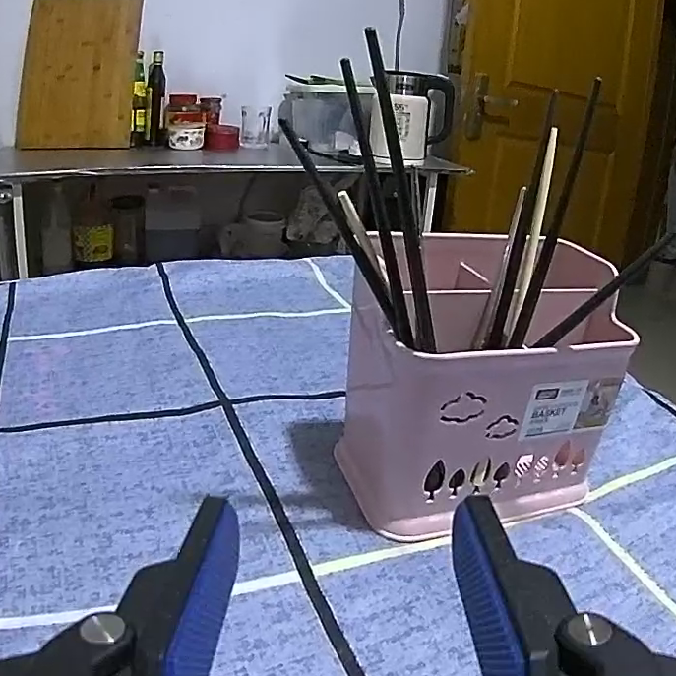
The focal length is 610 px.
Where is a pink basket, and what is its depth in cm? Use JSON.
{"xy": [440, 428], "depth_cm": 28.8}
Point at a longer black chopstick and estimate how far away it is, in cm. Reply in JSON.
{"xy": [517, 335], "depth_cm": 29.4}
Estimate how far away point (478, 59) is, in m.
1.48
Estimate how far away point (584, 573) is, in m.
0.29
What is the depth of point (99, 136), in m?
1.44
